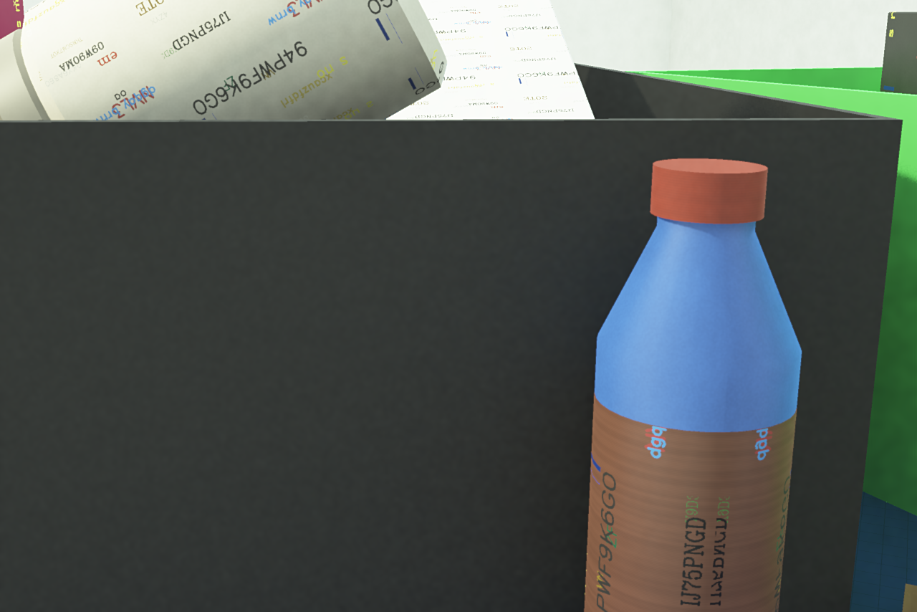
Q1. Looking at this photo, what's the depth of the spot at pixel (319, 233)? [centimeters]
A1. 32.9

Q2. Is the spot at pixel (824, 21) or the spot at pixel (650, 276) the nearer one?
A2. spot at pixel (650, 276)

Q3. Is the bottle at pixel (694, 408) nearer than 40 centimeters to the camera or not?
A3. Yes.

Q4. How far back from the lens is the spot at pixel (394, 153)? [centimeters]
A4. 32.7

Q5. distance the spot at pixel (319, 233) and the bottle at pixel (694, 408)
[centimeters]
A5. 11.5

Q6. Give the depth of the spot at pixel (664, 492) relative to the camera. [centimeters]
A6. 30.4

